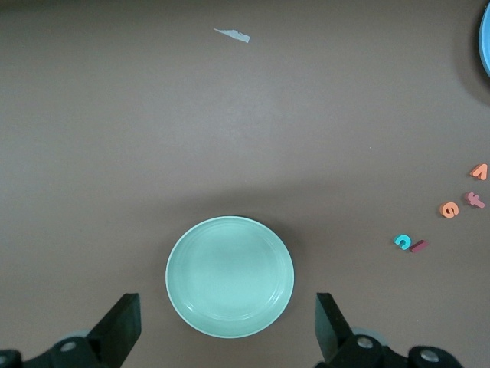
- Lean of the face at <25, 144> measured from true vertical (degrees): 90 deg
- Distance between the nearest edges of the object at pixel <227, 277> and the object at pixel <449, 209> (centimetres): 25.2 centimetres
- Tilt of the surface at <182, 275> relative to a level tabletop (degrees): 27 deg
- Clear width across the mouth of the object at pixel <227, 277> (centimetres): 18.6 centimetres
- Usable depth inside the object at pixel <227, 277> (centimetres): 2.1 centimetres
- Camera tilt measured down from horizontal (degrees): 84 deg
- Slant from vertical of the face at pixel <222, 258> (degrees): 89 deg
